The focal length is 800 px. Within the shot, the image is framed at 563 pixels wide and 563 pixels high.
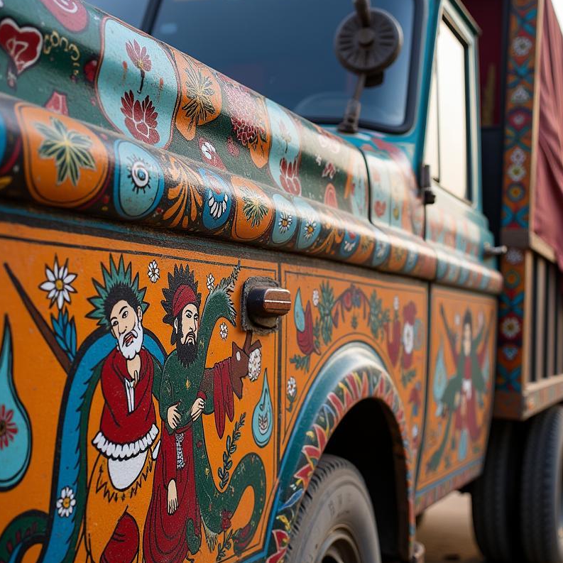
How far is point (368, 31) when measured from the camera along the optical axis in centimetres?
211

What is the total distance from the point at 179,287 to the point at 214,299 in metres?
0.11

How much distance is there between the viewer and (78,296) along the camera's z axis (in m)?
0.95

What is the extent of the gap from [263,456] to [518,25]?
2.65 metres

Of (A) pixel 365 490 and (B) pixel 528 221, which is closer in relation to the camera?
(A) pixel 365 490

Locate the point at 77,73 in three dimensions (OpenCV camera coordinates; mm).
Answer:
(-258, -263, 1024)

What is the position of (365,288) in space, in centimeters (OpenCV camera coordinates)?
(20, 2, 190)

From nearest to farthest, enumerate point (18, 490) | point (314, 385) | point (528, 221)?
point (18, 490)
point (314, 385)
point (528, 221)

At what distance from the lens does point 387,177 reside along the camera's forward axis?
2.12m

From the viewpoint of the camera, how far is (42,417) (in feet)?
2.96

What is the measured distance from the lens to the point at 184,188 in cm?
111

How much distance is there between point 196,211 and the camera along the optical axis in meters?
1.15

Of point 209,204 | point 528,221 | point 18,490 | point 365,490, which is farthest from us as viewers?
point 528,221

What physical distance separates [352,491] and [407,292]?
2.02 feet

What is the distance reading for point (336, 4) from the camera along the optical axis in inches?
103

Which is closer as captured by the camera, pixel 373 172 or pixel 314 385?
pixel 314 385

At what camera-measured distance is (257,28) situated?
104 inches

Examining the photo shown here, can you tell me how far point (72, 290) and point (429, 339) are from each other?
161 cm

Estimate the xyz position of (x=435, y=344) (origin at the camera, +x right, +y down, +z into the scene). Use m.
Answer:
(0.47, 0.19, 2.44)

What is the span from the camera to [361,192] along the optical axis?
1920mm

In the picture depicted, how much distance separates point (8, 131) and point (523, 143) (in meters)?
2.90

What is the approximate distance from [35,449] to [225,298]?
1.49 feet

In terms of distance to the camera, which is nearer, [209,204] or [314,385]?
[209,204]
